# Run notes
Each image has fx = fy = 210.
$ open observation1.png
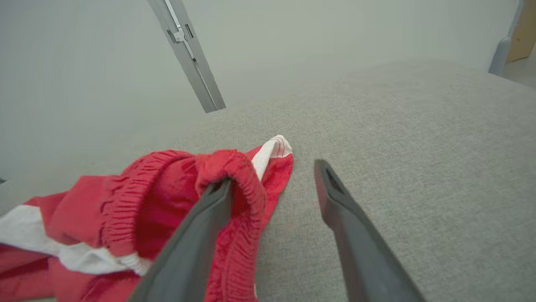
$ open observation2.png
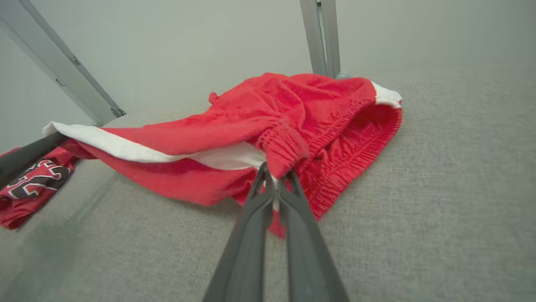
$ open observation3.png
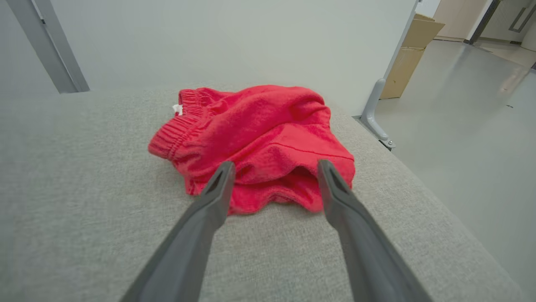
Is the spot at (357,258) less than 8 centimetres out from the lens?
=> yep
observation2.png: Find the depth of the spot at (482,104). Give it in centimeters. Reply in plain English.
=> The spot at (482,104) has a depth from the camera of 17.9 centimetres.
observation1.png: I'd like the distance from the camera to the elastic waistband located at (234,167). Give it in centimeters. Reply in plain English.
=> Relative to the camera, the elastic waistband located at (234,167) sits at a depth of 9.3 centimetres.
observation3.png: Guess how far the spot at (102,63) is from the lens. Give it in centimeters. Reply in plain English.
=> Seen from the camera, the spot at (102,63) lies at a depth of 50.0 centimetres.
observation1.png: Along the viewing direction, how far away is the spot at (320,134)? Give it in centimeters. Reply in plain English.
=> The distance from the camera to the spot at (320,134) comes out to 24.8 centimetres.
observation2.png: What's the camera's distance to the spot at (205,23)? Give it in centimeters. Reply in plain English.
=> The spot at (205,23) appears at a camera distance of 57.4 centimetres.
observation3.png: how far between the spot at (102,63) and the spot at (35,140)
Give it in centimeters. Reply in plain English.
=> The spot at (102,63) and the spot at (35,140) are 40.5 centimetres apart.
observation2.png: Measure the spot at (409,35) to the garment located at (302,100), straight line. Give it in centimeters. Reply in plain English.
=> The vector from the spot at (409,35) to the garment located at (302,100) has a length of 40.3 centimetres.
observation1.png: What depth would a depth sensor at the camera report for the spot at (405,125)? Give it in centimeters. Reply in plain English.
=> The image puts the spot at (405,125) at a depth of 22.6 centimetres.
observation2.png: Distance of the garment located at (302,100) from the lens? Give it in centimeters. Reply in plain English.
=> The garment located at (302,100) is at a depth of 23.0 centimetres.
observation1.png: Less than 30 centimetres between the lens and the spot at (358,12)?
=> nope
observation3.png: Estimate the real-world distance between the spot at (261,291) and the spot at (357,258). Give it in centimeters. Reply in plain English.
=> The segment joining the spot at (261,291) and the spot at (357,258) has a length of 8.6 centimetres.
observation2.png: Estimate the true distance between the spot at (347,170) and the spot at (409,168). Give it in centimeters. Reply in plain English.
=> In the real scene, the spot at (347,170) and the spot at (409,168) are separated by 4.5 centimetres, point to point.
